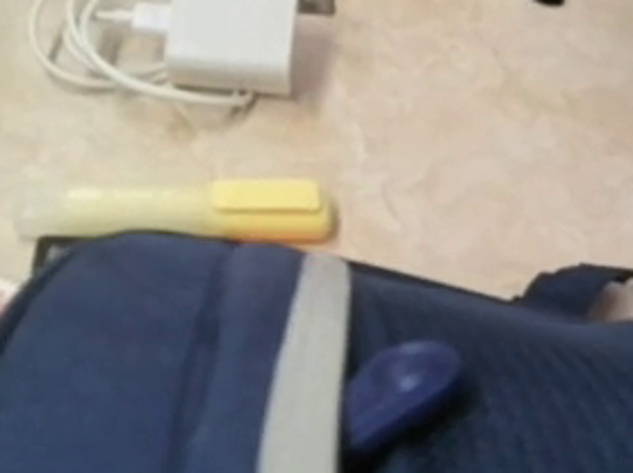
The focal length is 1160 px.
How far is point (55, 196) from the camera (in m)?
0.42
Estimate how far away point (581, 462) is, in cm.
13.1
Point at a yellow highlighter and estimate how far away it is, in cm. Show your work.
Location: (267, 210)
Endpoints: (19, 211), (333, 211)
Apparent size = 333 - 19 = 314 px
Physical size ~ 11.8 cm
Distance from the camera = focal length * physical size / apparent size = 1160 * 11.8 / 314 = 43.6 cm
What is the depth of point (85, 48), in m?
0.44
